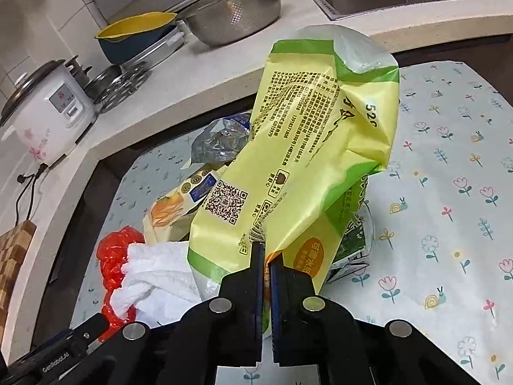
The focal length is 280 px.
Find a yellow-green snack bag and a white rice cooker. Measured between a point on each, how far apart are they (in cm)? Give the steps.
Yellow-green snack bag: at (323, 122), depth ≈ 13.6 cm
White rice cooker: at (49, 110), depth ≈ 49.8 cm
Offset across the image ≈ 56.6 cm
Depth offset = 49.8 - 13.6 = 36.2 cm
Distance = √(offset across the image² + depth offset²) = √(56.6² + 36.2²) = 67.2 cm
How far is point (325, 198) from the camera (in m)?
0.12
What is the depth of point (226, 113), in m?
0.48
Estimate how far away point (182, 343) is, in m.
0.06
